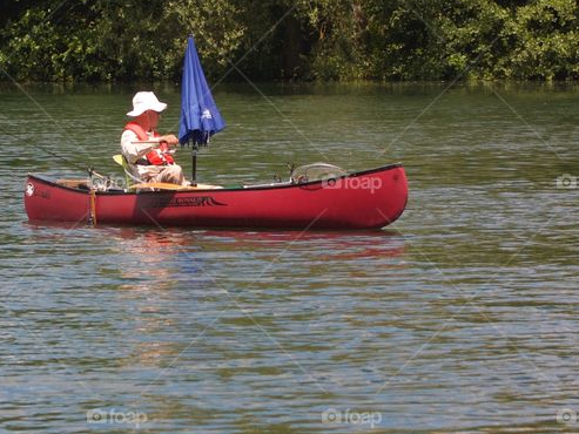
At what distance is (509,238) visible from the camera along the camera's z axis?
26.1m

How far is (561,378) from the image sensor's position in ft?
53.1

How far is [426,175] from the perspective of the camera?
35317mm

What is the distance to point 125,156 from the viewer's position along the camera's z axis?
1110 inches

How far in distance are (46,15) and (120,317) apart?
2132 inches

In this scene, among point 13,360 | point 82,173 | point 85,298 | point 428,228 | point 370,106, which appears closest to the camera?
point 13,360

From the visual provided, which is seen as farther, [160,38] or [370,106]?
[160,38]

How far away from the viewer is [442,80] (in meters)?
69.2

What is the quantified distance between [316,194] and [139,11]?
136 feet

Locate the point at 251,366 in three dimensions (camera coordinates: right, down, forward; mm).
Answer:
(-365, 1456, 16990)

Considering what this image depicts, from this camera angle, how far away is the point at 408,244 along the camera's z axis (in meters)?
25.7

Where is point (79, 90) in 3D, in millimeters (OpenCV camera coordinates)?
(-8041, -4831, 66922)

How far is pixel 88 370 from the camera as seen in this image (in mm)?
16901

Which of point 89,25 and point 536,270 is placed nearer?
point 536,270

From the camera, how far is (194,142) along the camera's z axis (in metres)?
28.6

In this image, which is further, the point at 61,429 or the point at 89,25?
the point at 89,25

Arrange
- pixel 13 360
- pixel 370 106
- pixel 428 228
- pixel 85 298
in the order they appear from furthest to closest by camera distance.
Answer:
pixel 370 106 → pixel 428 228 → pixel 85 298 → pixel 13 360

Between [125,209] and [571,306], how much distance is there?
969cm

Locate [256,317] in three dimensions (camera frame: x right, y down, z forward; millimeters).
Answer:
(-372, 1138, 19802)

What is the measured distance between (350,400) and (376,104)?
1629 inches

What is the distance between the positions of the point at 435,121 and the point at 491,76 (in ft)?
62.1

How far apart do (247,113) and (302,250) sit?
28.9 m

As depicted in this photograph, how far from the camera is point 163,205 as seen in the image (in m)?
27.3
